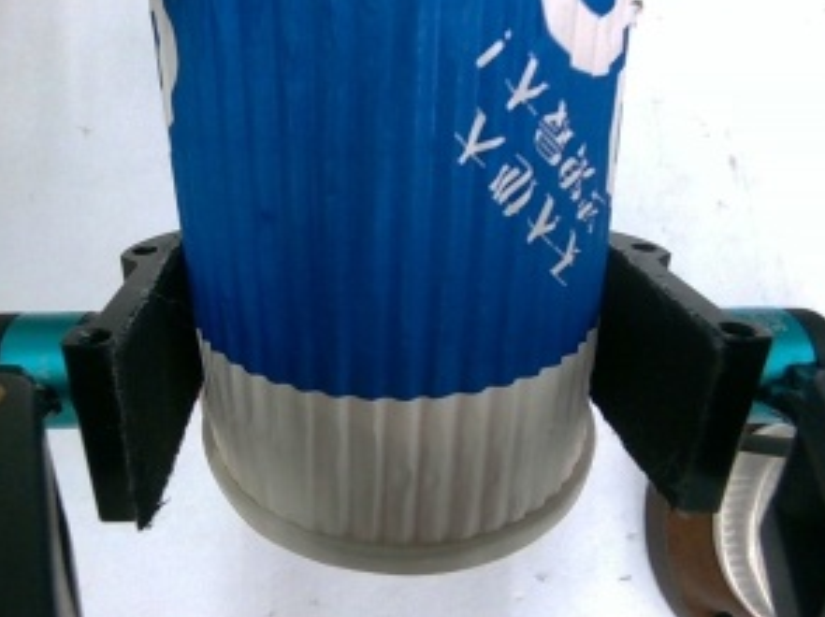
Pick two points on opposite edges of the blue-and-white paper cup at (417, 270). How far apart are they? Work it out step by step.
True span ~ 5.9 cm
Endpoints: (189, 270), (601, 270)
Apparent span = 601 - 189 = 412 px
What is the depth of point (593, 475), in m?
0.221
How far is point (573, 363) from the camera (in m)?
0.090
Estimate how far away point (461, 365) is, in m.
0.080
